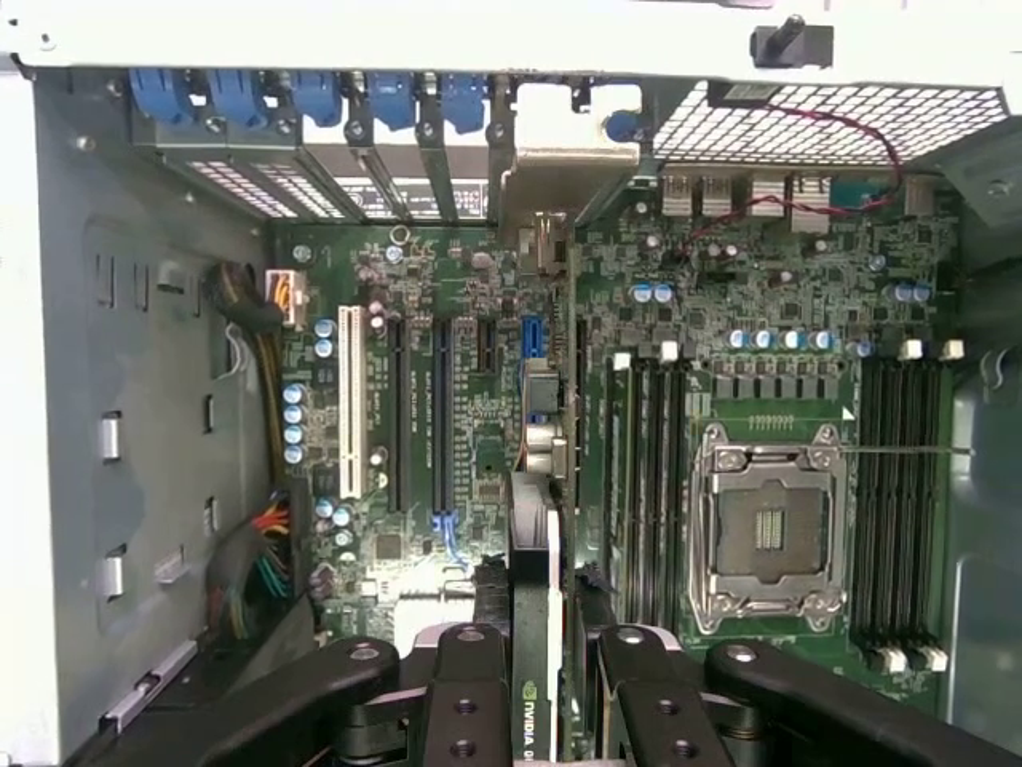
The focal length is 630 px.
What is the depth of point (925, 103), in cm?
16.4
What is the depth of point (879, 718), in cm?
8.2
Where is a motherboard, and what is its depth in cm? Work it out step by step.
Location: (757, 398)
Edge pixels: (286, 432), (946, 454)
Apparent size = √((946 - 286)² + (454 - 432)²) = 660 px
Physical size ≈ 31.3 cm
Distance from the camera = focal length × physical size / apparent size = 630 × 31.3 / 660 = 29.9 cm
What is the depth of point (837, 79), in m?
0.144
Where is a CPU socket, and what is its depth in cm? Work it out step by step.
Location: (768, 526)
Edge pixels: (767, 445), (767, 615)
Apparent size = 615 - 445 = 170 px
Physical size ≈ 8.3 cm
Distance from the camera = focal length × physical size / apparent size = 630 × 8.3 / 170 = 30.8 cm
